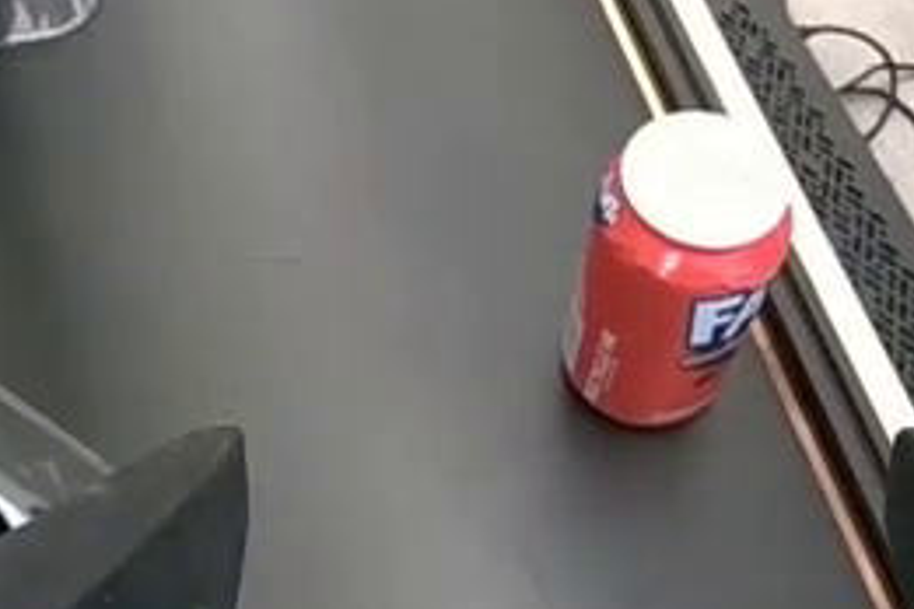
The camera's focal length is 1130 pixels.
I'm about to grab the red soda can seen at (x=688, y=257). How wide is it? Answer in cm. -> 5.8cm
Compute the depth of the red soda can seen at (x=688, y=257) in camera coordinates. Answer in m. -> 0.355m or so.
